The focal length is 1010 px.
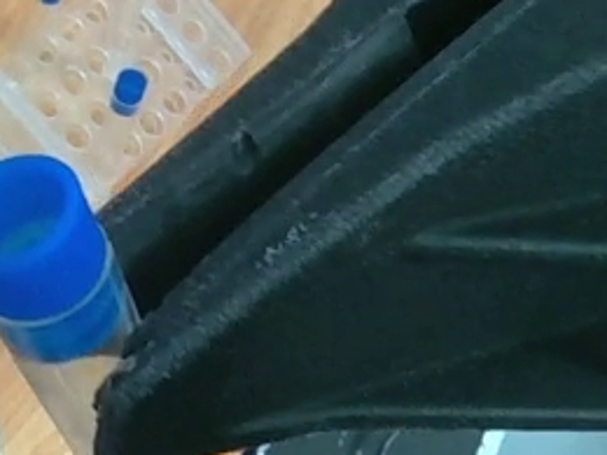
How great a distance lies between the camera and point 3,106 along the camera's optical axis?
0.45 m

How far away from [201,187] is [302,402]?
27 millimetres

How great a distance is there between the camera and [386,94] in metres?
0.11

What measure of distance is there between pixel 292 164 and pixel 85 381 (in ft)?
0.10

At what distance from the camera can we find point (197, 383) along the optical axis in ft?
0.33

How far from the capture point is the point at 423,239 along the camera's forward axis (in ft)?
0.34

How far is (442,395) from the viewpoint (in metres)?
0.12

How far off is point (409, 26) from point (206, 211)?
0.03 m

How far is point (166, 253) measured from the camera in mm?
103

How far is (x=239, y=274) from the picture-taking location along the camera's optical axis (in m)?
0.10

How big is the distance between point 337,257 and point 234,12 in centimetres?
50.2

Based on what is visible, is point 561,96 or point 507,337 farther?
point 507,337

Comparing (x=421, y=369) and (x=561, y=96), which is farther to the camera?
(x=421, y=369)

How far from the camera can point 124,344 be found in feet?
0.32

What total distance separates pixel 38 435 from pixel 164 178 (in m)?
0.35

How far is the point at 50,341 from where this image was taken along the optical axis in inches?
3.62

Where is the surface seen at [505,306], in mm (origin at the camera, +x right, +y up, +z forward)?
(22, -9, 121)

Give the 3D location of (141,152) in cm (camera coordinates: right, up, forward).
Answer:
(-8.0, 3.7, 49.9)

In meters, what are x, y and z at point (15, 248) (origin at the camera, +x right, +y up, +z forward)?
(-0.025, -0.002, 0.085)
